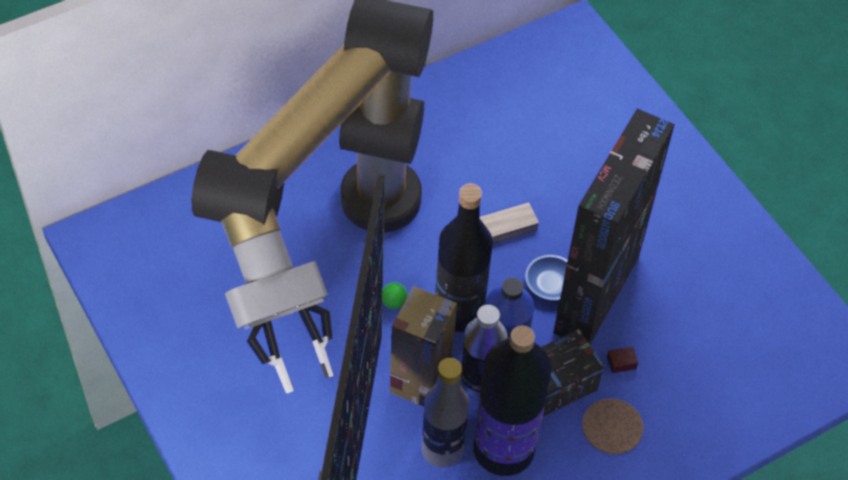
The image puts the ball at (394, 295) at a depth of 226 cm.
From the look of it, the bottle at (465, 258) is 211 cm from the camera.
Point (420, 84) and the block at (511, 222) are 32 cm apart.
From the viewpoint of this photo, the block at (511, 222) is 236 cm away.
In the real scene, point (658, 462) and the coaster at (612, 426) are separated by 8 cm, point to point.
